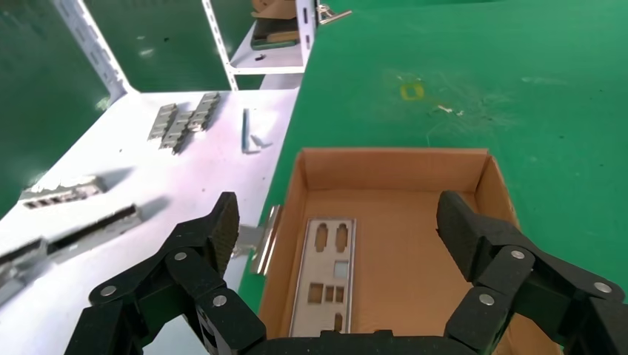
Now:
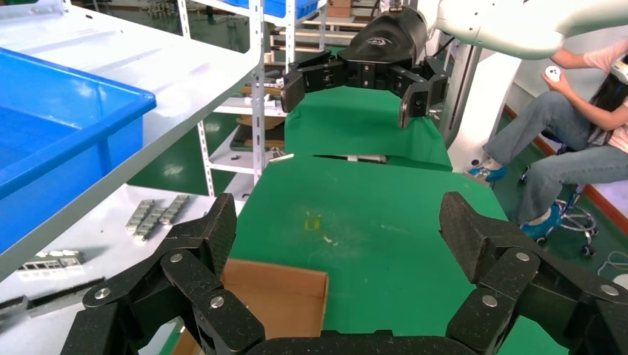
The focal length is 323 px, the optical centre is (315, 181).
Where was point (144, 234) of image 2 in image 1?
[173, 146]
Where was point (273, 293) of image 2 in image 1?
[390, 195]
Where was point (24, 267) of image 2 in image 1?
[36, 203]
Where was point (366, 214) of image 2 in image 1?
[492, 68]
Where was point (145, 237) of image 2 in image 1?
[175, 150]
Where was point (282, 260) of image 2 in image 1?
[386, 146]
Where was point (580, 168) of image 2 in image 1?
out of view
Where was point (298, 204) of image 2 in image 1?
[381, 68]
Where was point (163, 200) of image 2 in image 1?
[187, 102]
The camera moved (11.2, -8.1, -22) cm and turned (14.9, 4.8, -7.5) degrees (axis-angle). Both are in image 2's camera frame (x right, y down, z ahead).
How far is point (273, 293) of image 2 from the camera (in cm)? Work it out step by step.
Match in image 1: (390, 195)
Lens distortion: small
With the camera's turn undone = (390, 195) rotated by (-14.9, -4.8, 7.5) degrees = (357, 289)
Parallax in x = 357 − 273 = 84 px
Pixels from centre = 357 − 315 = 42 px
Depth = (focal length × move right − pixels from centre × move ahead) ÷ parallax = (323 × 11.2 − 42 × (-22)) ÷ 84 = (3617.6 − (-924)) ÷ 84 = 4541.6 ÷ 84 = 54.1 cm
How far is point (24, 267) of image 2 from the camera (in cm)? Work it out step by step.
Match in image 1: (36, 203)
Lens distortion: small
With the camera's turn undone = (36, 203) rotated by (-14.9, -4.8, 7.5) degrees = (-34, 252)
Parallax in x = -34 − 24 = -58 px
Pixels from centre = -34 − 315 = -349 px
Depth = (focal length × move right − pixels from centre × move ahead) ÷ parallax = (323 × 11.2 − (-349) × (-22)) ÷ (-58) = (3617.6 − 7678) ÷ (-58) = -4060.4 ÷ (-58) = 70.0 cm
